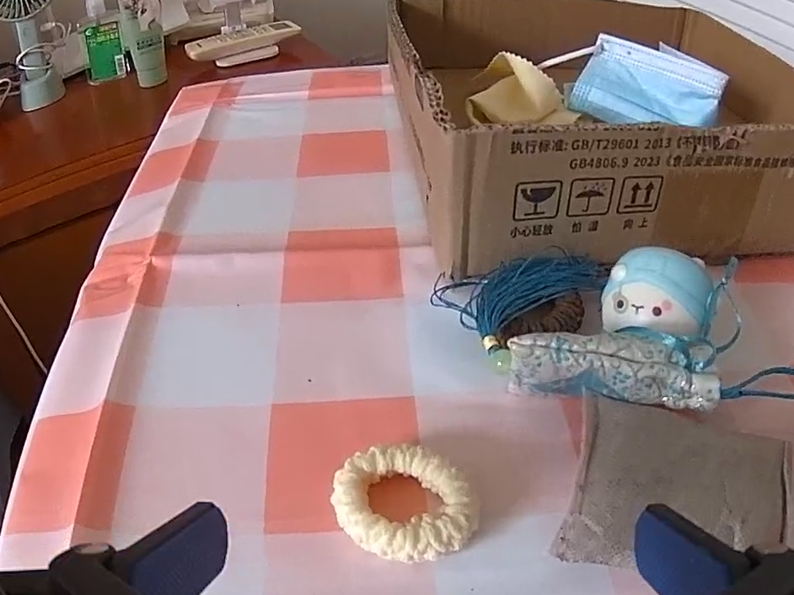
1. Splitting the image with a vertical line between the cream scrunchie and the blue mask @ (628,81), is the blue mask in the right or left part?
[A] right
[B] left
A
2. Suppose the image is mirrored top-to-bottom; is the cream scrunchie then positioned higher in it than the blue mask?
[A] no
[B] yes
B
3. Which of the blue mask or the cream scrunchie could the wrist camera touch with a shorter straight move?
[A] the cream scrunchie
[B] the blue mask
A
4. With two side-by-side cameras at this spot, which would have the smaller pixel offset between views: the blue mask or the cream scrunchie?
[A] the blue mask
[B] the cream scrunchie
A
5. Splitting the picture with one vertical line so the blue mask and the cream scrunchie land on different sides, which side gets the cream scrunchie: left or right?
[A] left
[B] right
A
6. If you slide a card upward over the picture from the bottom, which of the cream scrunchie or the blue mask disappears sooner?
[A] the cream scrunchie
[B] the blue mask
A
